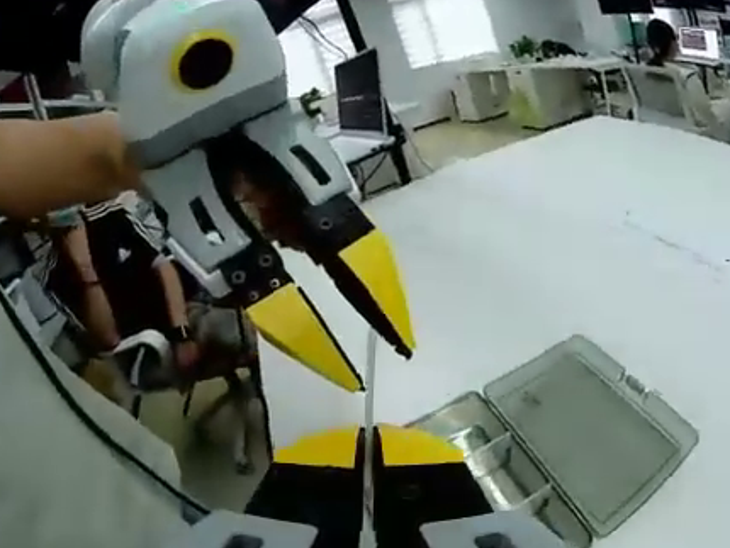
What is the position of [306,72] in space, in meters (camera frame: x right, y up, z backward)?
(-0.698, 2.452, -3.817)

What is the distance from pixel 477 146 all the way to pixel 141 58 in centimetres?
376.4

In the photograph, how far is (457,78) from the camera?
424.3 cm

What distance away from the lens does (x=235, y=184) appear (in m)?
0.16

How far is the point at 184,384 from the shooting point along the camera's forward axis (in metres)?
0.94

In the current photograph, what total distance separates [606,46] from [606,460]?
576.3cm

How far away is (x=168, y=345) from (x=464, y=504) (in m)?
1.00

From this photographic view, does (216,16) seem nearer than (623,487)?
Yes

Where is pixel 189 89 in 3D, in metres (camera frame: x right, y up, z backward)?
(-0.068, 0.071, -0.113)

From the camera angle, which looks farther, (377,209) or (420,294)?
(377,209)

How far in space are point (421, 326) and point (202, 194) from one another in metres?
0.33

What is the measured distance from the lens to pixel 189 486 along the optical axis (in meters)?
1.10

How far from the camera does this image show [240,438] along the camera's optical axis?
1.24 m

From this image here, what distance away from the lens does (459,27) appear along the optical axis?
13.151 feet

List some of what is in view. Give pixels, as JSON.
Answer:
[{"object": "divider", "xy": [369, 370]}, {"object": "white table", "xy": [701, 241]}]

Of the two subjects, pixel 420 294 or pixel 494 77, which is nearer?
pixel 420 294

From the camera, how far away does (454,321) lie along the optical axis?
41.6cm

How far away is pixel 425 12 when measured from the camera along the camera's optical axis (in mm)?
3850
